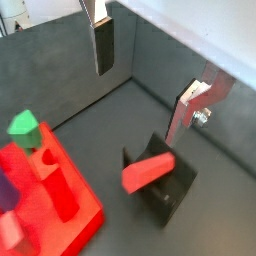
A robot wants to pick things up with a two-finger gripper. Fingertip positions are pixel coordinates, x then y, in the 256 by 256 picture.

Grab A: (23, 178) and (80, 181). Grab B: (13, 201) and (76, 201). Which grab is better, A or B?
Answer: A

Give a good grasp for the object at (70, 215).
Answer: [[36, 192], [65, 165]]

